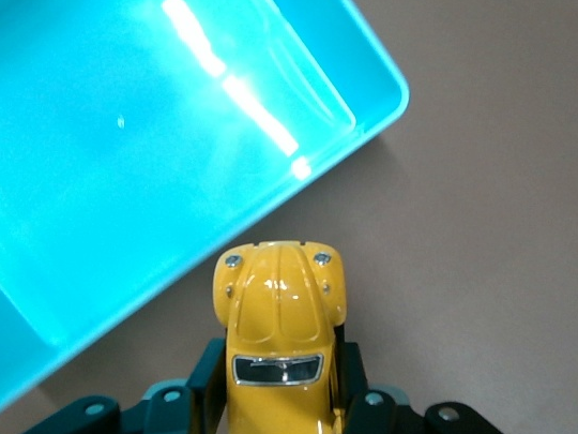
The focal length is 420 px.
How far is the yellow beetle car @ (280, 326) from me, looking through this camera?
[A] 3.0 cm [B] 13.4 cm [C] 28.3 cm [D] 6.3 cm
B
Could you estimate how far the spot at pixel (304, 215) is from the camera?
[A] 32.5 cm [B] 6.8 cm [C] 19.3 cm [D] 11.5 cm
A
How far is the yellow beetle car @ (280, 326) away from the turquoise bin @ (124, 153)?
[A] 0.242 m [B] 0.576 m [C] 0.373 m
A
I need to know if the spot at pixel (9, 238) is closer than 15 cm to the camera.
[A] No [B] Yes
A
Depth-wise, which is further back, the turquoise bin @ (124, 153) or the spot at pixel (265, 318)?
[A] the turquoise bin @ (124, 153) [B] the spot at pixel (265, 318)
A
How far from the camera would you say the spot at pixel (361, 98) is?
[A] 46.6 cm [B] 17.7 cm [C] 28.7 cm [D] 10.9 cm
C
